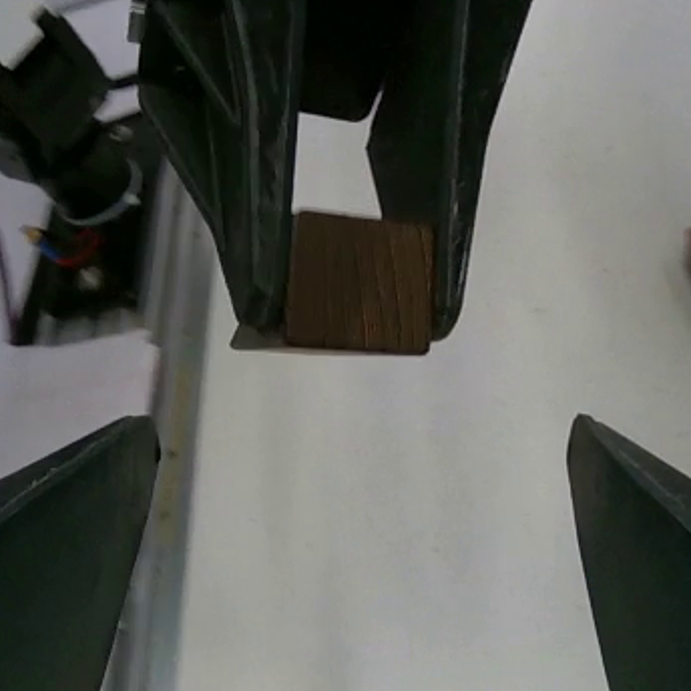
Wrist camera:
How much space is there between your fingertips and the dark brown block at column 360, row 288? 2.9 centimeters in a straight line.
